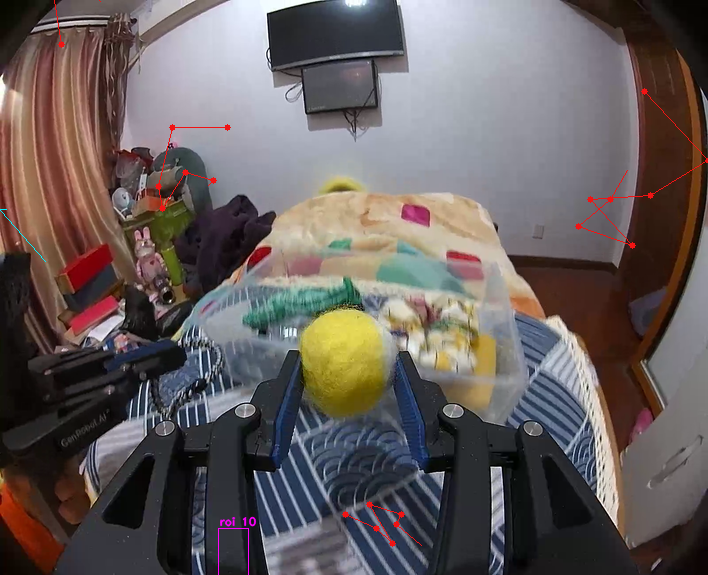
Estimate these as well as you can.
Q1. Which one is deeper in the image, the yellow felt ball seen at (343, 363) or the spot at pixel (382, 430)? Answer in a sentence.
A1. Of the two, the spot at pixel (382, 430) and the yellow felt ball seen at (343, 363), the farther is the spot at pixel (382, 430).

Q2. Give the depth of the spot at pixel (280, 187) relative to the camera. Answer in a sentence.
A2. From where the picture was taken, the spot at pixel (280, 187) is about 156.7 centimetres away.

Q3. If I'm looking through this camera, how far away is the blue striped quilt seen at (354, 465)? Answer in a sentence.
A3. The camera depth at the blue striped quilt seen at (354, 465) is 17.2 centimetres.

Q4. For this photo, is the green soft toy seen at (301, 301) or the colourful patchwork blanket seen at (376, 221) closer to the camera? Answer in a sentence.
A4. Between the green soft toy seen at (301, 301) and the colourful patchwork blanket seen at (376, 221), the one that comes first in depth is the green soft toy.

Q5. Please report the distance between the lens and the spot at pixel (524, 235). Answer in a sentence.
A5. The estimated depth of the spot at pixel (524, 235) from the camera is 147.1 centimetres.

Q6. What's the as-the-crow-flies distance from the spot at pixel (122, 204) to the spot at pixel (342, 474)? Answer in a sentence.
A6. The distance from the spot at pixel (122, 204) to the spot at pixel (342, 474) is 210.6 centimetres.

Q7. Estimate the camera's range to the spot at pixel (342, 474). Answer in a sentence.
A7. The spot at pixel (342, 474) sits 16.6 centimetres from the camera.

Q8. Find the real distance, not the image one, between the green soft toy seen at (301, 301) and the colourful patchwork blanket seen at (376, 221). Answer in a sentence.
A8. The distance separating the green soft toy seen at (301, 301) and the colourful patchwork blanket seen at (376, 221) is roughly 52.6 centimetres.

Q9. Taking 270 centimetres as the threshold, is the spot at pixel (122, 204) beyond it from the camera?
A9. No.

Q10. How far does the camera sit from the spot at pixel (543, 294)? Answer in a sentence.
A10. The distance between the lens and the spot at pixel (543, 294) is 130.0 centimetres.

